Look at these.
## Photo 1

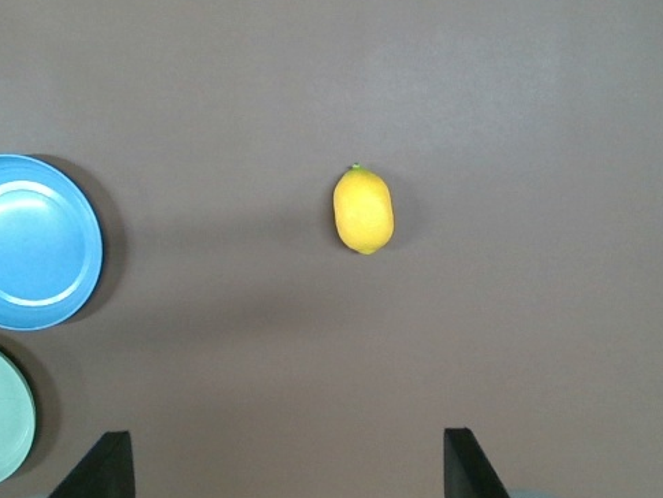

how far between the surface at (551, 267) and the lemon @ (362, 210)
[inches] 8.8
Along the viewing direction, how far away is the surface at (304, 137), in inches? 22.4
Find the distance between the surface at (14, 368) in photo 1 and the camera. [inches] 23.9
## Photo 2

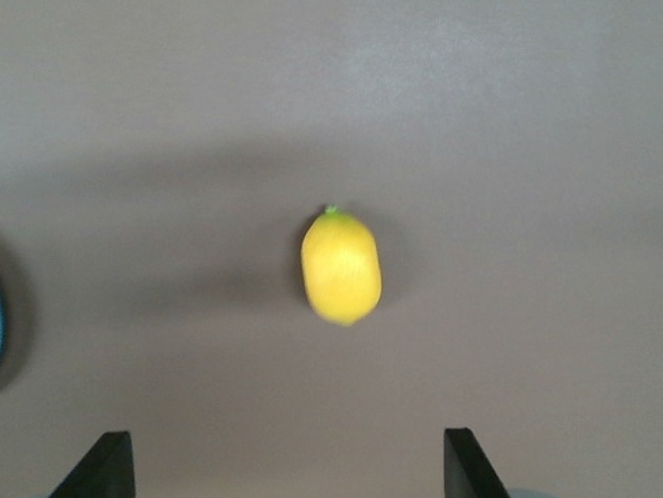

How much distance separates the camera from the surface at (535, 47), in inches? 16.2
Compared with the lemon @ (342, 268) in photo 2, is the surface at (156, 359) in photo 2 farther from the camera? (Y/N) Y.
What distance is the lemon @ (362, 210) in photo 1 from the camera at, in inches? 20.7
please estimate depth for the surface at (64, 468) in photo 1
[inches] 25.5
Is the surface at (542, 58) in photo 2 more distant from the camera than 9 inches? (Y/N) Y.
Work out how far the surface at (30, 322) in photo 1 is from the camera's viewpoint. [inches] 23.5
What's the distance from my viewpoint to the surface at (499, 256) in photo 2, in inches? 17.8
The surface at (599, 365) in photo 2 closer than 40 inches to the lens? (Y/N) Y.
